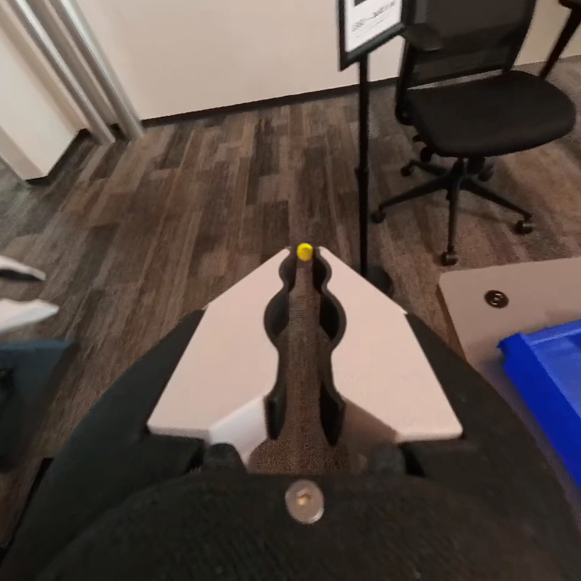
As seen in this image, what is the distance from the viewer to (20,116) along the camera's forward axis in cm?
215.1

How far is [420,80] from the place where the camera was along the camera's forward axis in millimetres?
1242

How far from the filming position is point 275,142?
7.201 ft

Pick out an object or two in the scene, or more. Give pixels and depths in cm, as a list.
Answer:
- grey table (547,289): 47.9 cm
- black office chair (484,101): 113.0 cm

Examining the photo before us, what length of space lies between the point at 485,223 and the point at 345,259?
679 mm

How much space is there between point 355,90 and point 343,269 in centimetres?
280.4

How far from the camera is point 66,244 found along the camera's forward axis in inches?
75.83

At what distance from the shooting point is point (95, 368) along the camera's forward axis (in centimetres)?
139.9

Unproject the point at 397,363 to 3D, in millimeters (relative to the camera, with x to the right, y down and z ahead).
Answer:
(26, 18, 78)

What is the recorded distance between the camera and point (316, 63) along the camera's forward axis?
2233 mm

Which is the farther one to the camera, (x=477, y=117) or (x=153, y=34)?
(x=153, y=34)

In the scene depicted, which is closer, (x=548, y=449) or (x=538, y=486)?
(x=538, y=486)

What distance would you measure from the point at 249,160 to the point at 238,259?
0.867m

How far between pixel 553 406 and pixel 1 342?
2020 mm

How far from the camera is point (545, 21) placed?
257.1 cm

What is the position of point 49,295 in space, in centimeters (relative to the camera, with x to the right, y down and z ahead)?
(-120.9, 1.9, 170.4)

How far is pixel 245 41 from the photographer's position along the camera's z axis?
2.128 m

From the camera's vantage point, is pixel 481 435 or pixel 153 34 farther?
pixel 153 34
